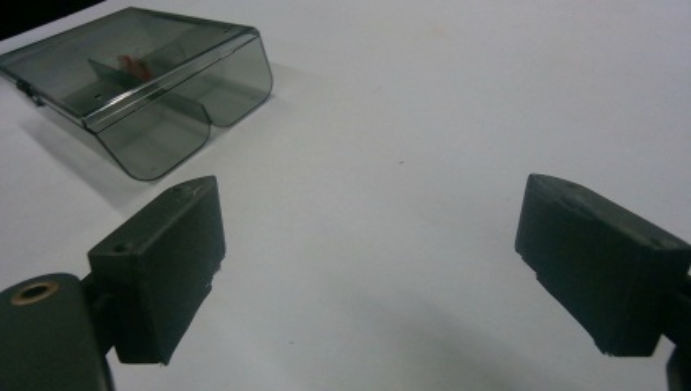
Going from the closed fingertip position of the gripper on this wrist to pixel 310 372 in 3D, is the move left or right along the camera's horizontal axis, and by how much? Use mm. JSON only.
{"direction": "left", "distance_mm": 21}

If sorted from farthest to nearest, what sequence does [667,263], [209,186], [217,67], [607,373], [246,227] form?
[217,67] → [246,227] → [607,373] → [209,186] → [667,263]

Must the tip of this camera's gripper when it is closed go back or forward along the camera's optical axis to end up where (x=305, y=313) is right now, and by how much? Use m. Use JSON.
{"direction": "forward", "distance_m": 0.029}

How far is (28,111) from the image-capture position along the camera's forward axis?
0.323 meters

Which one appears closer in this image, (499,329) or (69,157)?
(499,329)

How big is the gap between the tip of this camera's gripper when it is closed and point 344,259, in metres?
0.050

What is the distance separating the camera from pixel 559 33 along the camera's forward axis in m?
0.264

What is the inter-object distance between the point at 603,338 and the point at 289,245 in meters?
0.125

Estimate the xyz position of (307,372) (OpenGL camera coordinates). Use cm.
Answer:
(-1.3, -6.3, -12.5)

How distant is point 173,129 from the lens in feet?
0.709

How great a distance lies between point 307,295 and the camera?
147mm

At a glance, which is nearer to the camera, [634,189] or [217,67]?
[634,189]

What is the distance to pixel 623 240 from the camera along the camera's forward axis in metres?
0.064

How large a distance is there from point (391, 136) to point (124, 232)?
0.166m

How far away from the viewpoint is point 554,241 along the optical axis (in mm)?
81

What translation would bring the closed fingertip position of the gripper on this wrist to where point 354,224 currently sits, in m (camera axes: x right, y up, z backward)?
(-0.004, -0.007, -0.058)

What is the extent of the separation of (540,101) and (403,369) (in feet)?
0.581

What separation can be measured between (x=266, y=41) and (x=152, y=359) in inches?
13.23

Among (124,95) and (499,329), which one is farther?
(124,95)

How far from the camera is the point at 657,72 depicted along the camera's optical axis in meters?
0.212

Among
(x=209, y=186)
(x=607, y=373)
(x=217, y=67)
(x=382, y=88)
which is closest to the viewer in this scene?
(x=209, y=186)

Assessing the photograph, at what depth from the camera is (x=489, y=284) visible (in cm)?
13.8

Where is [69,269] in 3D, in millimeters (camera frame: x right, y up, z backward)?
(-140, -38, -178)

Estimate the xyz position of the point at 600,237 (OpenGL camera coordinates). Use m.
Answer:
(0.050, -0.008, -0.069)

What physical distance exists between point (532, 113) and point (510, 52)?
76mm

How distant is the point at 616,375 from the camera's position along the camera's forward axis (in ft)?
0.361

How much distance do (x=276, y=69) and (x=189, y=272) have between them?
25.7 cm
